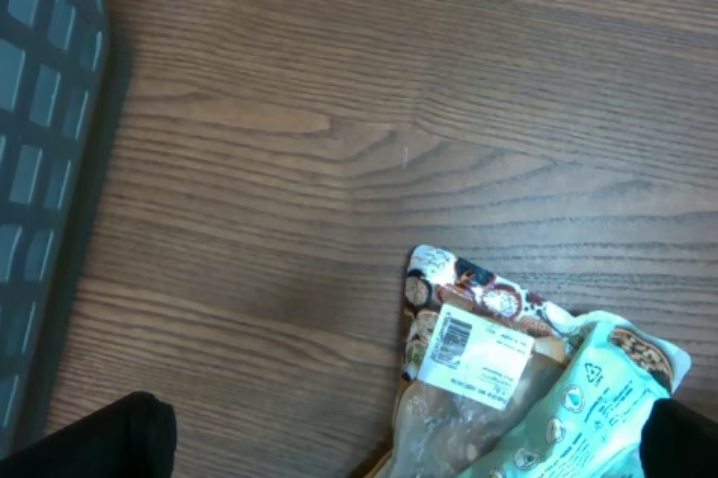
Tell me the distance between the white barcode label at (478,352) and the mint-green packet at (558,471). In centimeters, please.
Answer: 6.3 cm.
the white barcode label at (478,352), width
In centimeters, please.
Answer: 4.8 cm.
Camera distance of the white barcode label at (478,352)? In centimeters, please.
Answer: 24.0 cm.
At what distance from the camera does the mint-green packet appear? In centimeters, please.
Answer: 21.9 cm.
